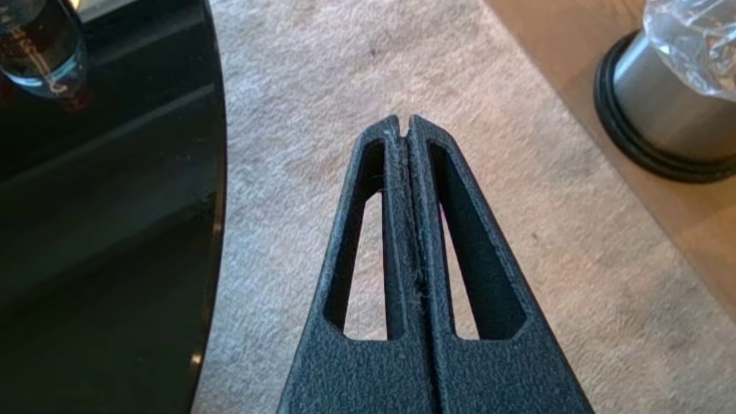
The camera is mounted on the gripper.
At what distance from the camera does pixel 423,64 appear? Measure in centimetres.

~88.6 cm.

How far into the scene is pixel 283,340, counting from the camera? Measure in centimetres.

~74.6 cm.

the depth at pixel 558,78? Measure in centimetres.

~89.9 cm.

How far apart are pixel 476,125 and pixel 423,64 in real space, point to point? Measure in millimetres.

~113 mm.

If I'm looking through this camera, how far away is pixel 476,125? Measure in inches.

~33.8 in.

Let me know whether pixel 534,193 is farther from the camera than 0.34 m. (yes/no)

Yes.

